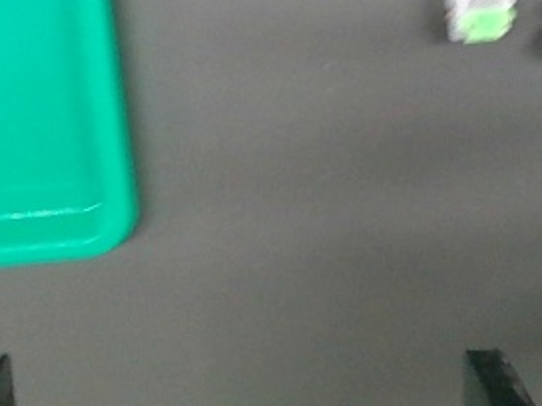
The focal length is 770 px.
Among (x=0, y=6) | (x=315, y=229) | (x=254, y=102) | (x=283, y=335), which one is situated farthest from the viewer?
(x=283, y=335)

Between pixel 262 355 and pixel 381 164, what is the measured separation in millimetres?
190

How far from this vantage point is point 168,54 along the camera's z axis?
1.747 feet

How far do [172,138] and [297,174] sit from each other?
0.319 ft

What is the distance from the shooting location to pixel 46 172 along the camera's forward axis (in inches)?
22.21

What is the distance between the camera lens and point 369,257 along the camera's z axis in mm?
618

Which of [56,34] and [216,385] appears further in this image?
[216,385]

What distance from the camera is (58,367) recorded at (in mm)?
640

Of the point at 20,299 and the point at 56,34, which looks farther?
the point at 20,299

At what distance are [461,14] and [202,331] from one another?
319 mm

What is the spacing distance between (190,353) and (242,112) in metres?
0.211

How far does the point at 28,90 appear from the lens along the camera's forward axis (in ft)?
1.755

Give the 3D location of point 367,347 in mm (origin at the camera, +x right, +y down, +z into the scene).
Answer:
(80, 118, 656)

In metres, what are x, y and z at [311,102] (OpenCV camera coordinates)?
(0.030, -0.074, 0.556)

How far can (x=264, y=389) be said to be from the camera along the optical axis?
66.6cm

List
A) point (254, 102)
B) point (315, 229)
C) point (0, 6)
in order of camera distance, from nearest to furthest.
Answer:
point (0, 6) → point (254, 102) → point (315, 229)

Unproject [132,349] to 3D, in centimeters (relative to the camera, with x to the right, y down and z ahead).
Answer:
(-11.0, 11.5, 63.8)

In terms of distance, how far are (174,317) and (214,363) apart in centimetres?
5.5

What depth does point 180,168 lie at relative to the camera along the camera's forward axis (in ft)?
1.874

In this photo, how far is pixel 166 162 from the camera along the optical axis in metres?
0.568

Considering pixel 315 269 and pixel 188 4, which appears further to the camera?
pixel 315 269

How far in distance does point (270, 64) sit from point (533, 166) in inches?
8.73

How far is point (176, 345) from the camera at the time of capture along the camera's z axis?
64.0cm
